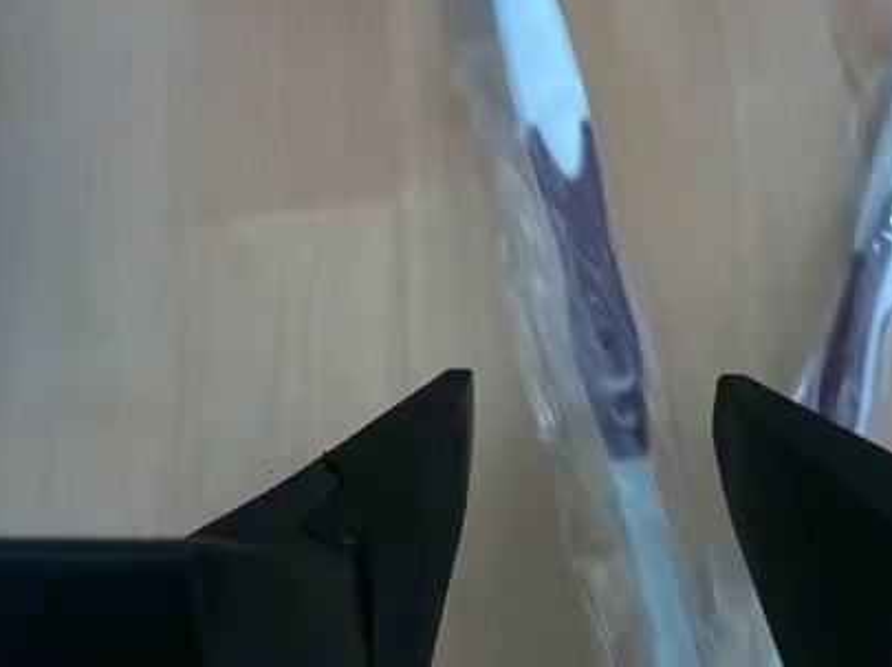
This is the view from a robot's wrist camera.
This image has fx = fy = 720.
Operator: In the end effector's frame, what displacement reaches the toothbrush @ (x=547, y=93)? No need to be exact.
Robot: 0.01 m to the left, then 0.04 m up, then 0.05 m forward
